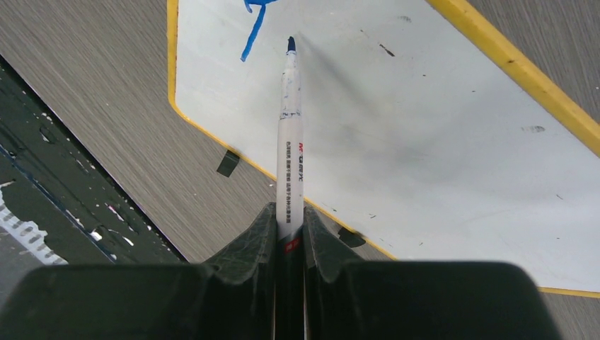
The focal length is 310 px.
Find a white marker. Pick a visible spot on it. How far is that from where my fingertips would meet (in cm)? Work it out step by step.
Where the fingertips would meet: at (290, 211), depth ≈ 14.9 cm
White marker: at (290, 184), depth ≈ 11.5 cm
Forward = object depth - fingertip depth = 11.5 - 14.9 = -3.4 cm
Right of the fingertips ≈ 0.1 cm
Down from the fingertips ≈ -1.4 cm
Straight-line distance = sqrt(forward^2 + right^2 + down^2) = sqrt((-3.4)^2 + 0.1^2 + (-1.4)^2) = 3.7 cm
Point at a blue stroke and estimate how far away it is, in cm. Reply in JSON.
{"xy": [252, 35], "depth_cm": 14.3}
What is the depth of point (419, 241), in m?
0.243
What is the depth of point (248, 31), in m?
0.143
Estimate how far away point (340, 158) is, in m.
0.198
